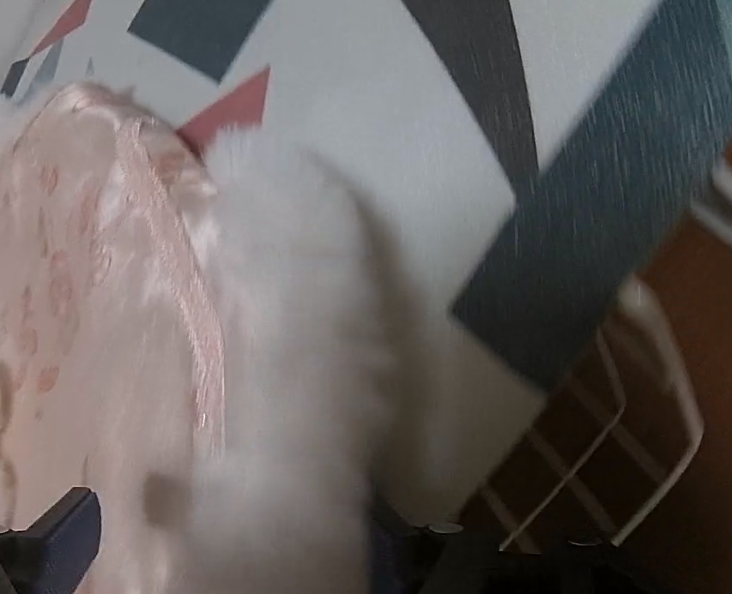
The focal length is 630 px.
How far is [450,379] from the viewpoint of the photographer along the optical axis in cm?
15.7

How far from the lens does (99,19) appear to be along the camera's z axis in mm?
401

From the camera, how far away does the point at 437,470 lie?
15.1 cm

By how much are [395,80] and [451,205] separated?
0.05 m

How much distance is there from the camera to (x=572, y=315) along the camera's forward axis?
0.14 meters

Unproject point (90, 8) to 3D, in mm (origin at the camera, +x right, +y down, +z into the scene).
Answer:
(-195, -224, 423)

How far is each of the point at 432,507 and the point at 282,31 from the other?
7.50 inches

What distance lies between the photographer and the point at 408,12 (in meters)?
0.20

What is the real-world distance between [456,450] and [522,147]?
0.252 feet

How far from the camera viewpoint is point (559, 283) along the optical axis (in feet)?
0.47

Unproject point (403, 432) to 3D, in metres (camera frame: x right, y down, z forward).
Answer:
(0.009, 0.031, 0.150)

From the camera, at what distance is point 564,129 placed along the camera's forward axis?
154mm

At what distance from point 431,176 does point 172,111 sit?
16.5 cm

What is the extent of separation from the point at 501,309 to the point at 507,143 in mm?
44

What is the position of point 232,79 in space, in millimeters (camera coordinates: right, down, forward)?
(-53, -93, 261)

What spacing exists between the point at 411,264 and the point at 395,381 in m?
0.03

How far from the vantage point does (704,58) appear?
13.1 centimetres

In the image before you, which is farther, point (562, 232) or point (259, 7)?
point (259, 7)

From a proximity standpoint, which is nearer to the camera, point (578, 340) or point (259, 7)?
point (578, 340)

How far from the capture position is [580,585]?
8.0 centimetres
